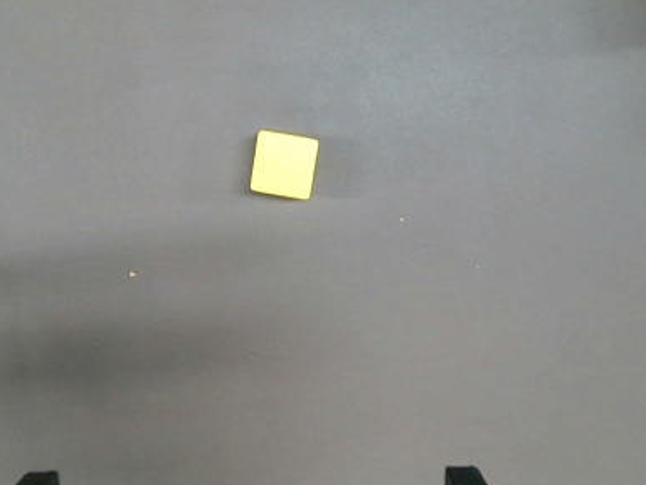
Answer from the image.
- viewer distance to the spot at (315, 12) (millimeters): 554
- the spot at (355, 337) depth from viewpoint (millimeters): 598
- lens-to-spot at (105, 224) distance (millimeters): 573
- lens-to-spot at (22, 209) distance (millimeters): 567
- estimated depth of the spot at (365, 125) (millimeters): 570
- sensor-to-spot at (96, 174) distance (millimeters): 566
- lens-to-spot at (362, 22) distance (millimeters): 557
